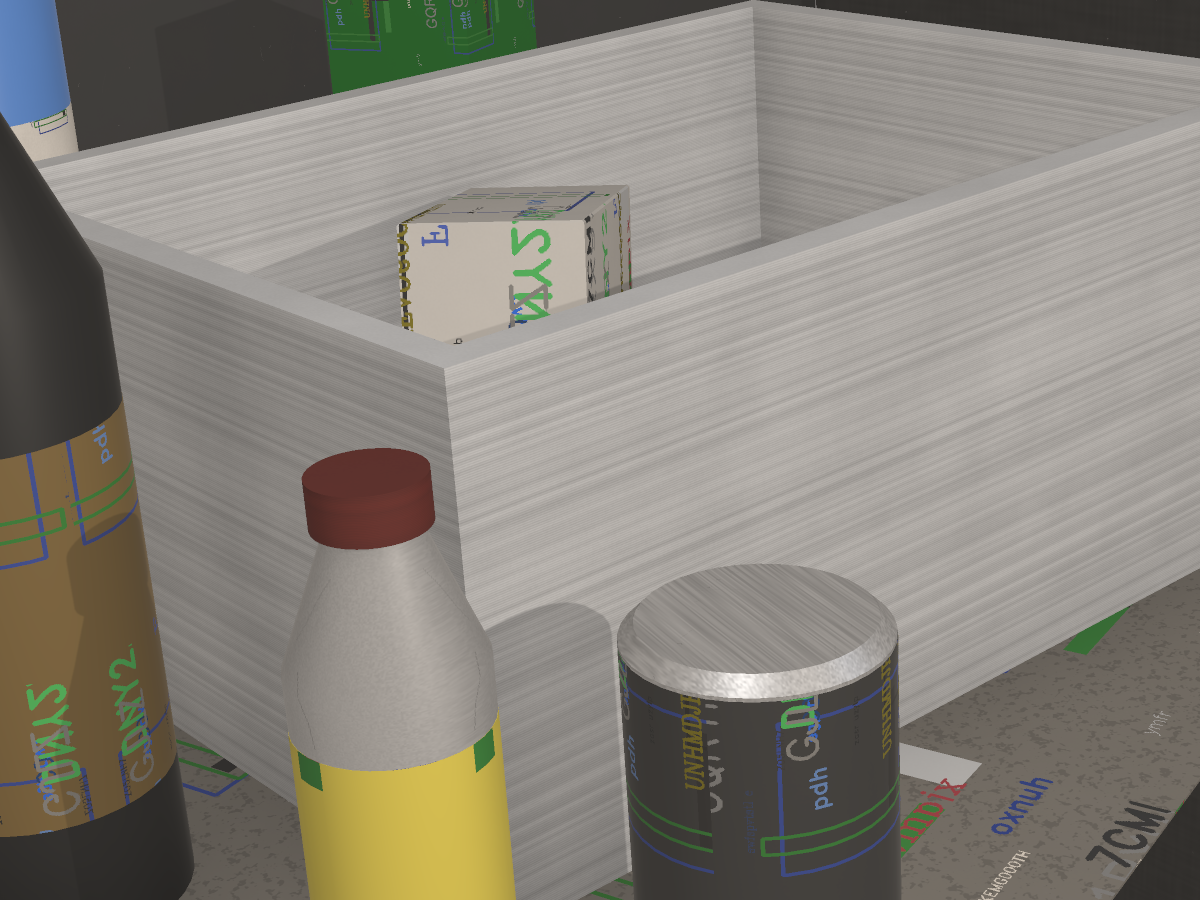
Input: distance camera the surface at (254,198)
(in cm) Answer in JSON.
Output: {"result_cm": 82.2}
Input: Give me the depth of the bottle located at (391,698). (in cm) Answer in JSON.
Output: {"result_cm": 49.2}
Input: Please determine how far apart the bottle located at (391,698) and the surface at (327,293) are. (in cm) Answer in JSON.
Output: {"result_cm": 38.7}
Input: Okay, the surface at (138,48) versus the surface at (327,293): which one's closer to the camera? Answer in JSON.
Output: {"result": "surface at (327,293)"}
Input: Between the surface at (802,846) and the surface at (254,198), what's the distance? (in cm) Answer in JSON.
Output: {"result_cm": 42.3}
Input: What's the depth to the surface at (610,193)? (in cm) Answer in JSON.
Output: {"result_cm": 82.4}
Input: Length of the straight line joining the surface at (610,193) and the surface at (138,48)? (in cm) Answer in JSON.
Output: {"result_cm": 44.3}
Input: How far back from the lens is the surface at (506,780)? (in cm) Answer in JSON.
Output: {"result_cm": 58.3}
